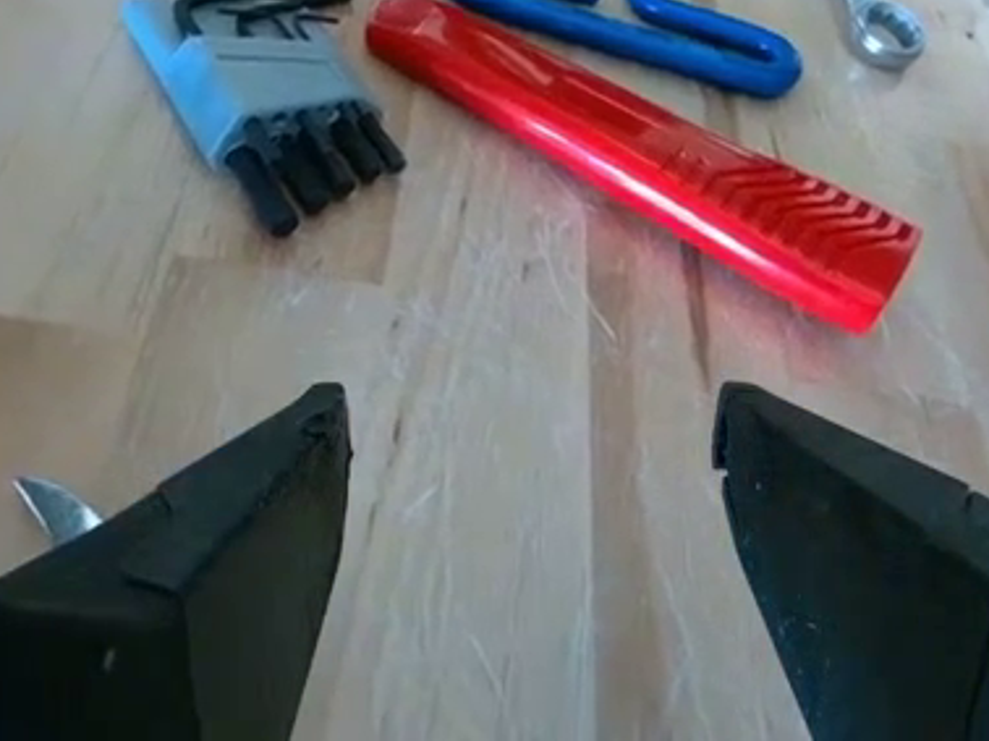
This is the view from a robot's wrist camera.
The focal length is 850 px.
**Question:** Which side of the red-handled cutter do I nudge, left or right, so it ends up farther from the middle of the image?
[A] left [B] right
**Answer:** A

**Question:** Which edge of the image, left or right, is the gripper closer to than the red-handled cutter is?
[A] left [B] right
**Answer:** A

